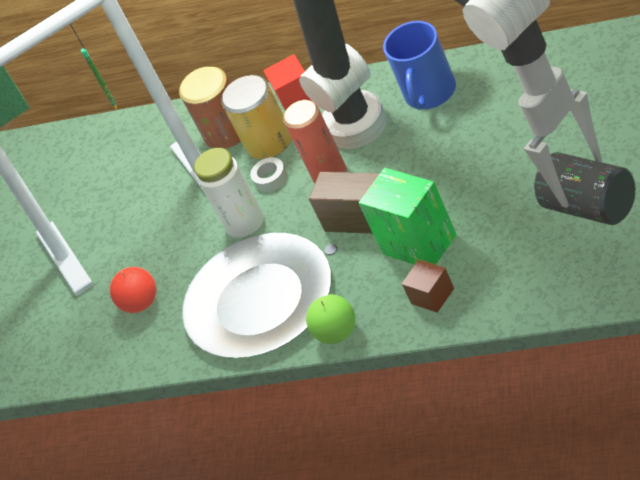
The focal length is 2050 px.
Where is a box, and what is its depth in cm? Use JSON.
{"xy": [407, 217], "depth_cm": 270.3}
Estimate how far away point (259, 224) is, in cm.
293.2
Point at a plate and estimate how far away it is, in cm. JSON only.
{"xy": [255, 294], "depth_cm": 285.4}
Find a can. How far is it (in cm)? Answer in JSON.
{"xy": [256, 117], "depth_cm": 296.3}
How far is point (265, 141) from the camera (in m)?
2.998
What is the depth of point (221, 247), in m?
2.941
